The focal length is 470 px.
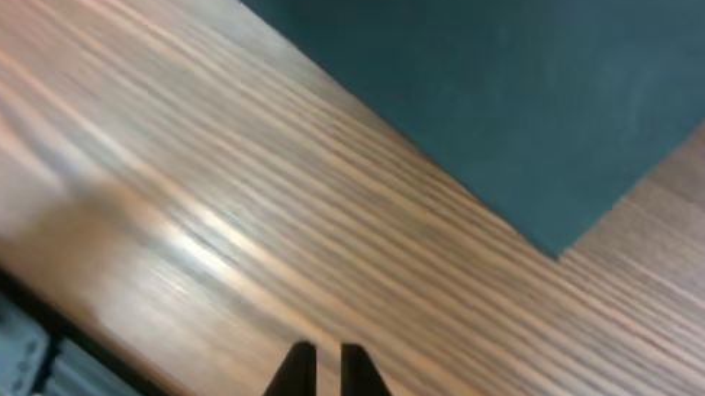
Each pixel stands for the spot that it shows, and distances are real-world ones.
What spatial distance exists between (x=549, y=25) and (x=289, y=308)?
0.206 metres

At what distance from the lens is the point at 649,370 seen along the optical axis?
24.1cm

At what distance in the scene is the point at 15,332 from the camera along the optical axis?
1.023 feet

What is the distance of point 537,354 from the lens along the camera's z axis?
0.253m

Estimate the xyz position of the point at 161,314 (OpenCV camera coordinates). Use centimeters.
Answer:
(-12.8, 7.8, 30.9)

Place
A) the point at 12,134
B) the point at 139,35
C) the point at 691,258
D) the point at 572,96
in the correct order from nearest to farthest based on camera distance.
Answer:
the point at 572,96
the point at 691,258
the point at 139,35
the point at 12,134

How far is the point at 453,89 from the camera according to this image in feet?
0.539

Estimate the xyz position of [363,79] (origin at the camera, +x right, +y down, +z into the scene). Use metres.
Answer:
(0.004, -0.043, 0.171)

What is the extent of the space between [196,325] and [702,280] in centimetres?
28.1

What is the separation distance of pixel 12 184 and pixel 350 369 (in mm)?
348

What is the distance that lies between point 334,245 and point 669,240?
0.166 m

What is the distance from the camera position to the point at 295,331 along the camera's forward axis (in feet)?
0.940

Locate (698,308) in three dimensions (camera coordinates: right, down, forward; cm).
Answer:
(16.5, 5.2, 23.1)

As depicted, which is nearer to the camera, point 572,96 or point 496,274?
point 572,96

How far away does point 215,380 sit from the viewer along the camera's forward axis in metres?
0.307

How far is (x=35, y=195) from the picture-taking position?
0.320m

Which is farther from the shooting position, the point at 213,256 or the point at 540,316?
the point at 213,256

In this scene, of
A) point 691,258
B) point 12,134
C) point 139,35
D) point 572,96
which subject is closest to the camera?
point 572,96

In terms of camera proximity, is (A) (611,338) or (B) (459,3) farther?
(A) (611,338)

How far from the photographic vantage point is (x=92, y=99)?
11.62 inches

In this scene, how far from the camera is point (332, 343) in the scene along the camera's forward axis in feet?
0.923

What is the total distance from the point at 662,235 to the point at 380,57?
0.165 meters

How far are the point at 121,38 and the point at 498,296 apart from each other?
0.269m
